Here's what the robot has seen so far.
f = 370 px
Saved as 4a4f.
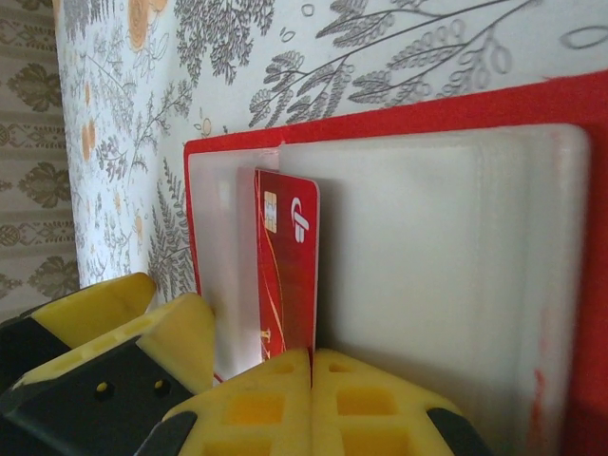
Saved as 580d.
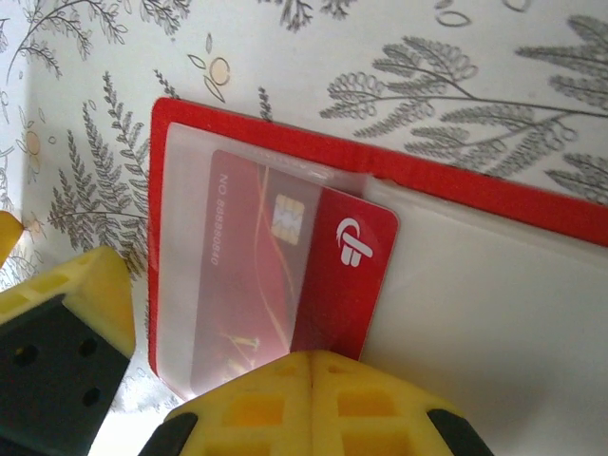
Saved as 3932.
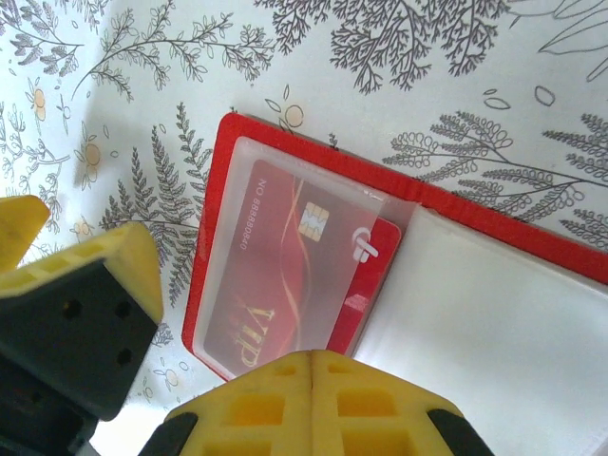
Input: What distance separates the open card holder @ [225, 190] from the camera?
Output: 5.8 inches
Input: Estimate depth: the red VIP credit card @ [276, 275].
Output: 5.5 inches
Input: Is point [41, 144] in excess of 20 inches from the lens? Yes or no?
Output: No
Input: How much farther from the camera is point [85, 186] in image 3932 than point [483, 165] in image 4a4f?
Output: 5.5 inches
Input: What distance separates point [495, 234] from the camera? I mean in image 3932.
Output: 3.9 inches
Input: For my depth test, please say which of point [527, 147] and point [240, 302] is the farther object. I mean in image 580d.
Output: Point [240, 302]
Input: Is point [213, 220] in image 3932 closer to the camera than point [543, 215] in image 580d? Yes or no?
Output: No
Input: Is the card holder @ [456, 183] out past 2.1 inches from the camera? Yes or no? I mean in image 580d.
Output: Yes
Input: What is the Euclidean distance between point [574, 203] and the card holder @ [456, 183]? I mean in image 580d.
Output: 0.8 inches
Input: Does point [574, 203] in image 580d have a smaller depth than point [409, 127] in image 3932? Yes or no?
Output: Yes
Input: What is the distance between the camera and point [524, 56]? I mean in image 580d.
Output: 2.6 inches
